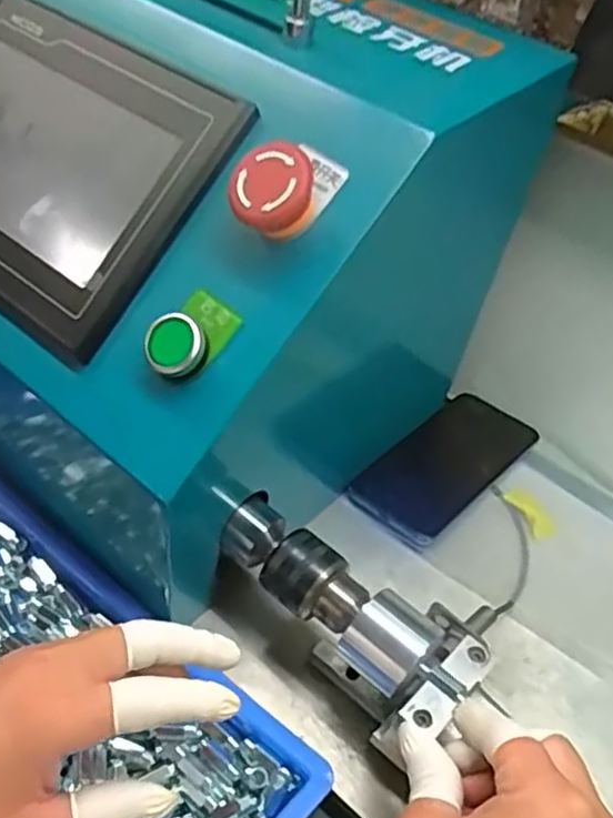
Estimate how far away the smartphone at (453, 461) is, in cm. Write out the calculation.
Opposite edges: (379, 523), (504, 411)
Actual size across the line of sight ≈ 12.3 cm
Size in the image = √((504 − 379)² + (523 − 411)²) = 168 px
Focal length ≈ 740 px
Depth = focal length × actual size / size in the image = 740 × 12.3 / 168 = 54.2 cm
